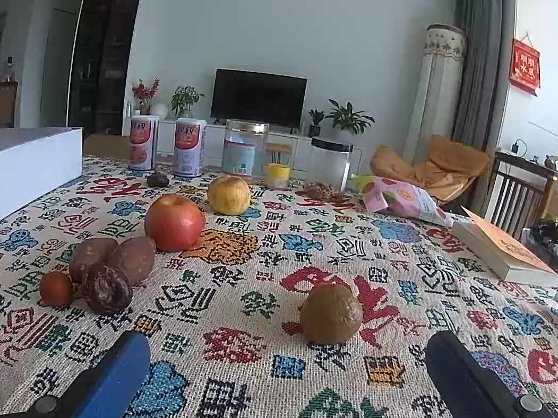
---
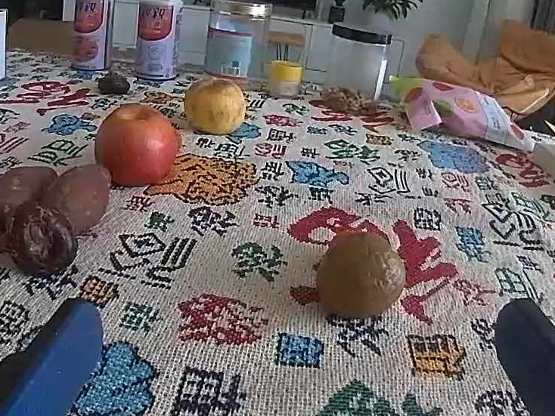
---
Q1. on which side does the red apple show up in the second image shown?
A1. left

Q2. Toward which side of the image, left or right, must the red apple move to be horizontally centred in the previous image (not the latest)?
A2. right

